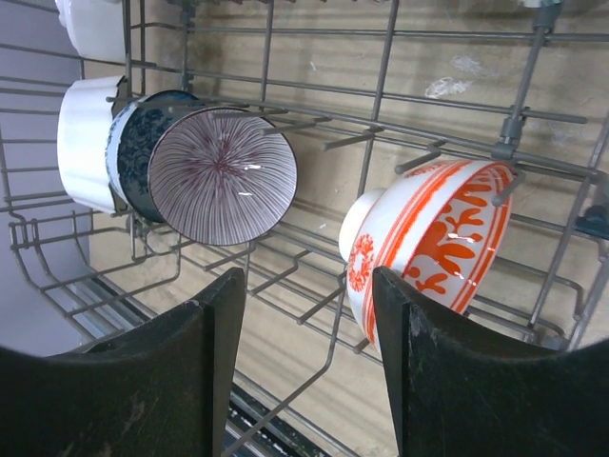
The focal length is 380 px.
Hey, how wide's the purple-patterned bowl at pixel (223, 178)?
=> About 11.2cm
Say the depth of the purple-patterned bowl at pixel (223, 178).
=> About 32.8cm
